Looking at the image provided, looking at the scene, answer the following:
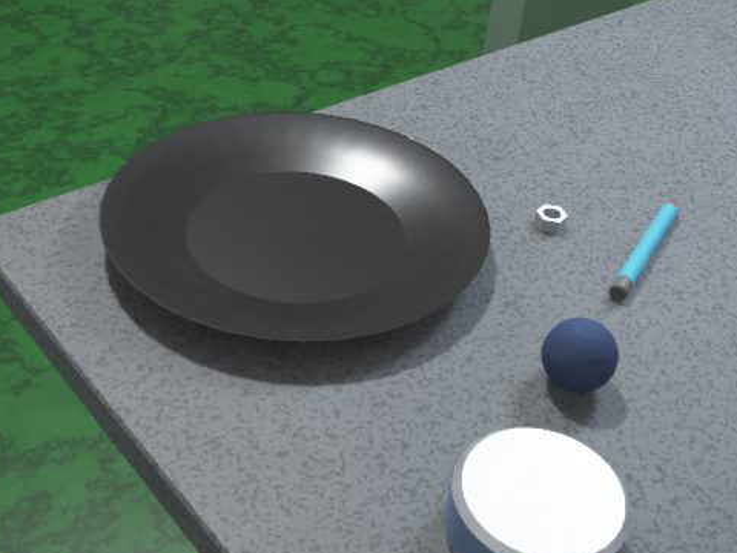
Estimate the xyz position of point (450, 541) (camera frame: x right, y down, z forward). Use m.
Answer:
(0.039, 0.127, 0.452)

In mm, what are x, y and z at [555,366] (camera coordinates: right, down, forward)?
(104, 50, 530)

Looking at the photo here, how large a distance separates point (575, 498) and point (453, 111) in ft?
1.398

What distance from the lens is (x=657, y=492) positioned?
0.497m

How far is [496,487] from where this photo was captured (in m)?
0.445

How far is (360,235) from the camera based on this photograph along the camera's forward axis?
0.642m

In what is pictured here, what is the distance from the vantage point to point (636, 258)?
2.087 feet

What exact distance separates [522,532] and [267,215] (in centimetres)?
30.7

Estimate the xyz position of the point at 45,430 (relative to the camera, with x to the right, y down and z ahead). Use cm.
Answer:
(-44.0, 21.0, 127.4)

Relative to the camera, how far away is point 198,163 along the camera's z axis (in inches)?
26.75

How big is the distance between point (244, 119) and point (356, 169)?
0.095 m

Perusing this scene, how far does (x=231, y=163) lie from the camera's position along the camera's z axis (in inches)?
27.13

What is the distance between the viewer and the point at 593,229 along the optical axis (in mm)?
679

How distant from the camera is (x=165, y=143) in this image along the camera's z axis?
0.678m

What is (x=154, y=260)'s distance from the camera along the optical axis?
1.928 feet
